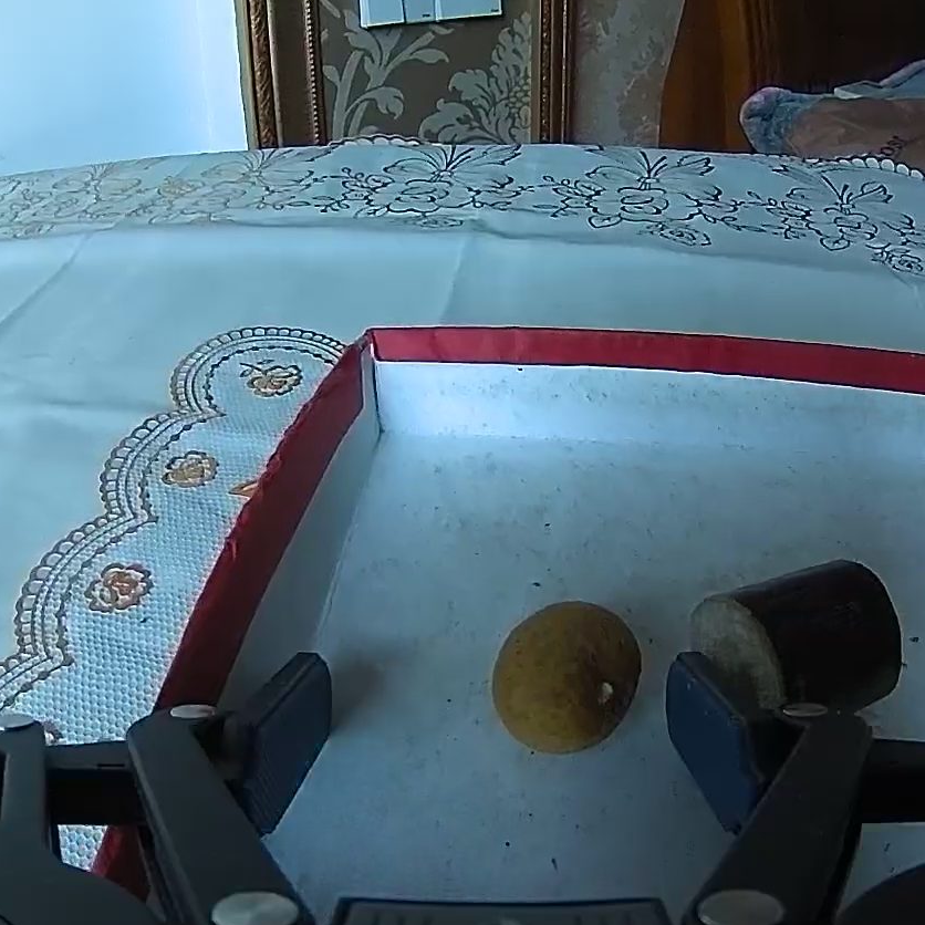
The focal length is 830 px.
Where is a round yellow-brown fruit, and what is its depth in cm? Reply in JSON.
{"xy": [565, 676], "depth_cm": 15.0}
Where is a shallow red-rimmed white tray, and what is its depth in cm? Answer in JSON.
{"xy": [730, 365], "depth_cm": 23.1}
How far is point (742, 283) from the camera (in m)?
0.342
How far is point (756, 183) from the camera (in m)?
0.463
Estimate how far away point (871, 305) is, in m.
0.332
